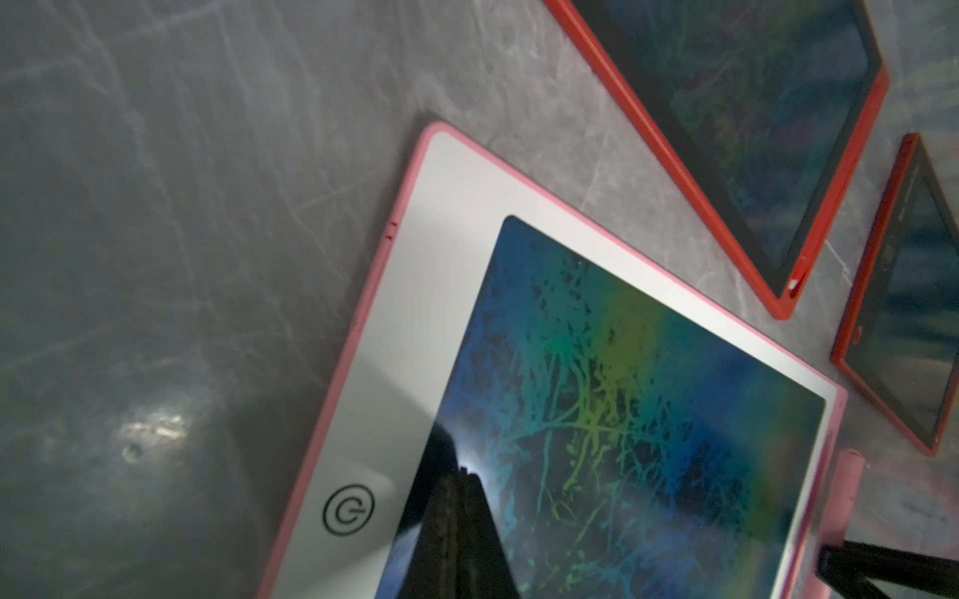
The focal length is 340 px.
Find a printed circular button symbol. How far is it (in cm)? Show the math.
Location: (347, 510)
Endpoints: (333, 494), (364, 525)
Size in the image = sqrt((364 - 333)**2 + (525 - 494)**2) = 44 px
True size ~ 1.1 cm
Depth = focal length * true size / size in the image = 340 * 1.1 / 44 = 8.5 cm
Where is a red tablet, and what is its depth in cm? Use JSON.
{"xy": [747, 88], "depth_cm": 12.8}
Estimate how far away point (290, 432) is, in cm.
7.9
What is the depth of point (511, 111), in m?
0.093
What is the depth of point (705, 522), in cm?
14.6
